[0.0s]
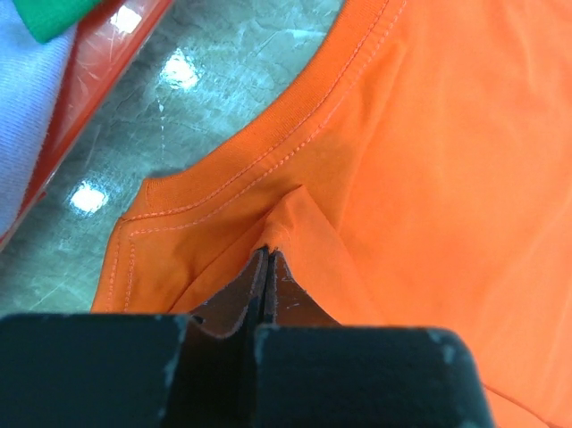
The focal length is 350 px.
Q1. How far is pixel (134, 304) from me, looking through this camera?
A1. 175 mm

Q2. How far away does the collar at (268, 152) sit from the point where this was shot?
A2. 177 mm

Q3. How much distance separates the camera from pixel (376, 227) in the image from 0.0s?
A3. 217 mm

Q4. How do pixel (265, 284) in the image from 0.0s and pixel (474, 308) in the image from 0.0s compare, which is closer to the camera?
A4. pixel (265, 284) in the image from 0.0s

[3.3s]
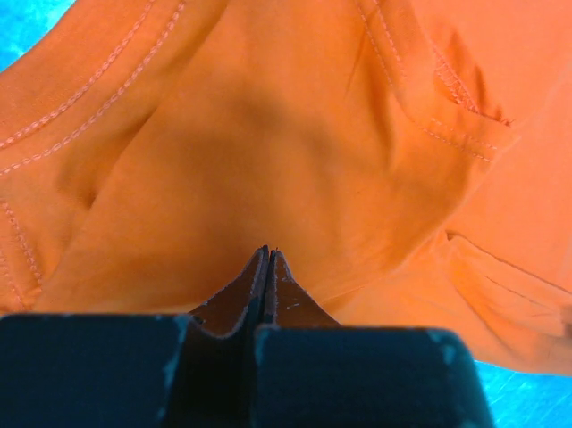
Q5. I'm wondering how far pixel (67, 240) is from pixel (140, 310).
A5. 42 mm

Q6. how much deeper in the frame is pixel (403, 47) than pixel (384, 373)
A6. 124 mm

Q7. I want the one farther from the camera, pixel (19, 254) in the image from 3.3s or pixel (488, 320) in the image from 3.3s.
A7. pixel (488, 320) in the image from 3.3s

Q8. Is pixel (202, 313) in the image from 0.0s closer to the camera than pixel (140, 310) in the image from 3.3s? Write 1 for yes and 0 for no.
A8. 1

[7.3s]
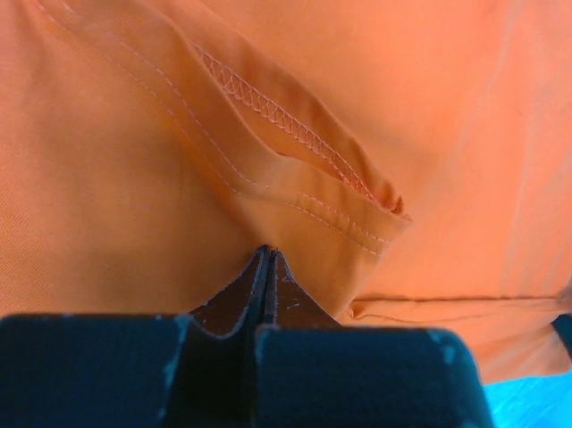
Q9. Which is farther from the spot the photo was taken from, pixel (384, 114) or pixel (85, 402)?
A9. pixel (384, 114)

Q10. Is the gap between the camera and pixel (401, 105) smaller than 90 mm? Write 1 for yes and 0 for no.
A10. 0

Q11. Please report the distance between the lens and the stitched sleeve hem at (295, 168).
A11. 141 mm

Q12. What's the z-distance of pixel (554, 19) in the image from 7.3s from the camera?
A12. 177 mm

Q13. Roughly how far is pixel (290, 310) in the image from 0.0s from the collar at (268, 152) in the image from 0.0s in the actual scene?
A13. 109 mm

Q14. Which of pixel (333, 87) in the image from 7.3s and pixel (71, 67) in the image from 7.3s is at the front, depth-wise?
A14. pixel (71, 67) in the image from 7.3s

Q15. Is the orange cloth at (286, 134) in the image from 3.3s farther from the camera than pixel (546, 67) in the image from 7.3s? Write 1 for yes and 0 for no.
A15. 0

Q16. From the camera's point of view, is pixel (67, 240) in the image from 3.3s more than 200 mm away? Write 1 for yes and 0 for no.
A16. 0

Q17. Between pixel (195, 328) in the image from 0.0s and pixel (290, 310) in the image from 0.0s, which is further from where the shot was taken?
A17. pixel (290, 310) in the image from 0.0s

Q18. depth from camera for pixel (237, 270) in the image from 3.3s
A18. 168 mm

